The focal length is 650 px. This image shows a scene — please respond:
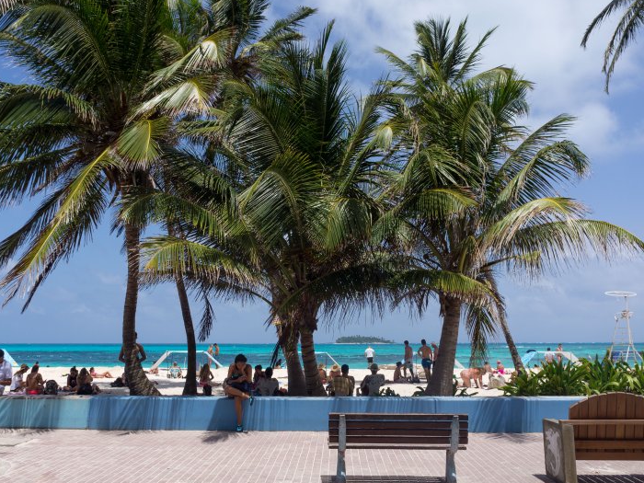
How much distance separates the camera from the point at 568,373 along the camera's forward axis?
1115 centimetres

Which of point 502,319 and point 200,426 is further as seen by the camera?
point 502,319

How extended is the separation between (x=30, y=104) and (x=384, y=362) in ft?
163

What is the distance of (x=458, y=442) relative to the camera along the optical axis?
693cm

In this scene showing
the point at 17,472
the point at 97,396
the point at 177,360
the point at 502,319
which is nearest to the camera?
the point at 17,472

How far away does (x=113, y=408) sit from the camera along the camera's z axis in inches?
402

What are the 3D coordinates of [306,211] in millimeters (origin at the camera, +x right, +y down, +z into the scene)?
(-267, -530, 11252)

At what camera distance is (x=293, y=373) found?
13.4 meters

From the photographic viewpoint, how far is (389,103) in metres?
12.8

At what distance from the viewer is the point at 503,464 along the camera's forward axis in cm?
801

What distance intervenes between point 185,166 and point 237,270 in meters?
2.39

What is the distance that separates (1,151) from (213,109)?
4.10 m

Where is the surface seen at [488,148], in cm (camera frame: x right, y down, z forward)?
(321, -179, 1258)

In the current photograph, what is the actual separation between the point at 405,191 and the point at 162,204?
4343mm

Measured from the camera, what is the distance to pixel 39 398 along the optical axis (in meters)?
10.3

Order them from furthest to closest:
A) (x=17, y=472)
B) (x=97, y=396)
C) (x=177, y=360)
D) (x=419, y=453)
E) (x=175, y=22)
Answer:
(x=177, y=360) > (x=175, y=22) > (x=97, y=396) > (x=419, y=453) > (x=17, y=472)

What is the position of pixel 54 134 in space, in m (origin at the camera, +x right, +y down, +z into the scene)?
(-5.24, -2.09, 12.43)

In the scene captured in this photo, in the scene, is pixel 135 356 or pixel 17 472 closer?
pixel 17 472

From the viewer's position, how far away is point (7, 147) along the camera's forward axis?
1158cm

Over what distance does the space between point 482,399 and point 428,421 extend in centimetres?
367

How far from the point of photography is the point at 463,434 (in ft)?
22.8

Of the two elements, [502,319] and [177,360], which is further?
[177,360]

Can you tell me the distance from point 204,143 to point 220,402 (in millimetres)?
6918
